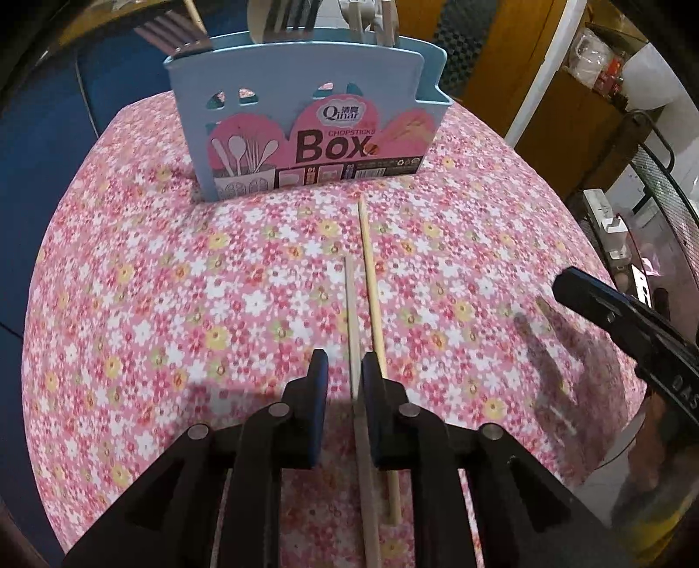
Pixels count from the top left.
### Can you tell me whether the spot at [480, 97] or the spot at [145, 393] is closer to the camera?
A. the spot at [145, 393] B. the spot at [480, 97]
A.

### Judge whether the spot at [375, 405] lies more than 0.1 m away from the camera.
A. Yes B. No
B.

### How far back from the lens is the spot at [287, 161]?
A. 0.252 m B. 0.159 m C. 0.398 m D. 0.630 m
B.

### From the camera, how far is the spot at [127, 382]?
A. 0.010 m B. 0.022 m C. 0.101 m D. 0.047 m
C.

### i need the depth for the spot at [154, 365]
A. 0.109 m B. 0.223 m C. 0.156 m
A.

### What's the distance to the spot at [340, 278] from the camera position?
A. 0.147 m B. 0.211 m
A.

